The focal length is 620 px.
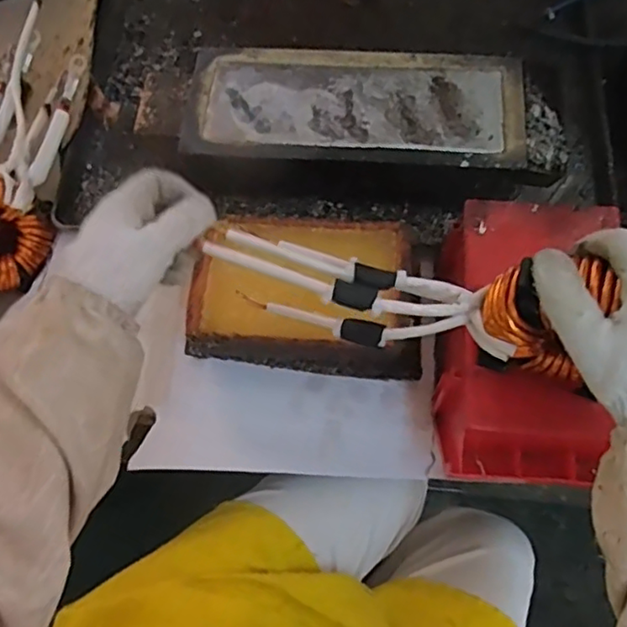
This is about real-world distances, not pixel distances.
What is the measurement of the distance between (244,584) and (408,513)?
0.185m

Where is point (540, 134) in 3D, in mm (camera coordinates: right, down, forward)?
(225, -177, 616)

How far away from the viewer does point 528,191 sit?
681mm

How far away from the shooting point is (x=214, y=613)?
0.512 metres

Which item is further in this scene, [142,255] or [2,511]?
[142,255]

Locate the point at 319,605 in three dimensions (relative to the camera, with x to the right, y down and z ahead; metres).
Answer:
(0.005, 0.248, 0.530)

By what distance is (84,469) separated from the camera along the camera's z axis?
38.2cm

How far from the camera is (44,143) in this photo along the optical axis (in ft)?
2.194

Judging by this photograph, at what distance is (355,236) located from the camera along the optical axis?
601mm

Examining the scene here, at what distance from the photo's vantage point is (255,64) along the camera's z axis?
2.183 ft

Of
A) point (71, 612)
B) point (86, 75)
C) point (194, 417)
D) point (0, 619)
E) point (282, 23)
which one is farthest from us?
point (282, 23)

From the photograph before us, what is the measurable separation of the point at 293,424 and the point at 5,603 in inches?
11.62

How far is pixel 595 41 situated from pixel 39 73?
68.0cm

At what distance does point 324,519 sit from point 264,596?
0.286ft

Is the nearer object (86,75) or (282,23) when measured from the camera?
(86,75)

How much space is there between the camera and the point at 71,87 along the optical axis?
678mm

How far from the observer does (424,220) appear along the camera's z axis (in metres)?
0.667

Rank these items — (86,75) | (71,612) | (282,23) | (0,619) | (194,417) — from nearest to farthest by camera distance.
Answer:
(0,619) < (71,612) < (194,417) < (86,75) < (282,23)

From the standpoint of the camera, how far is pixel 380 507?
0.583m

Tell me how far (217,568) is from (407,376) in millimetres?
240

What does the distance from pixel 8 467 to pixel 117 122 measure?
1.562 feet

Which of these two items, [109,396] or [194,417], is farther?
[194,417]

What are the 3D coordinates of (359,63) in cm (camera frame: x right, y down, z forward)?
(4.8, -26.4, 65.8)
